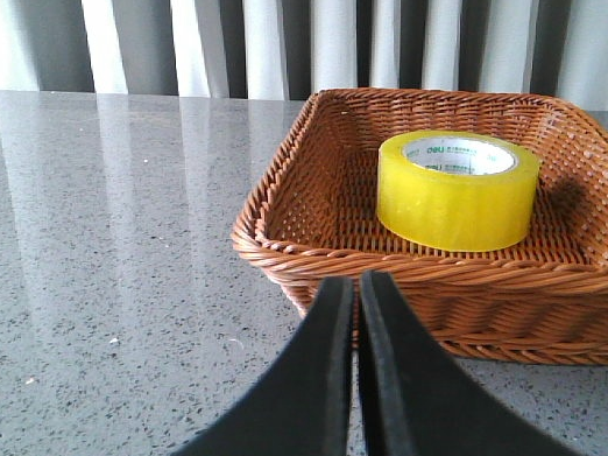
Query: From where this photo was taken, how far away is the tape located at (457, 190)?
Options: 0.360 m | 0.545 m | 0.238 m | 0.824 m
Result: 0.360 m
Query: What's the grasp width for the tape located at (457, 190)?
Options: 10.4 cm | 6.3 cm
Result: 10.4 cm
